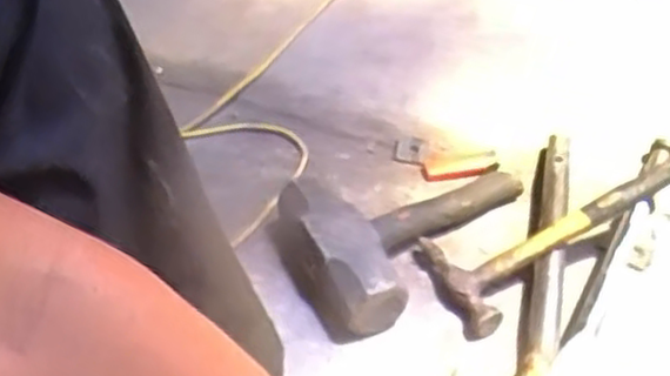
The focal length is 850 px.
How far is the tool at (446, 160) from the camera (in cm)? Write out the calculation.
Opposite edges: (393, 150), (498, 167)
True size across the view ≈ 11.4 cm
Size in pixels = √((498 − 393)² + (167 − 150)²) = 106 px
Distance = focal length × true size / size in pixels = 850 × 11.4 / 106 = 91.4 cm
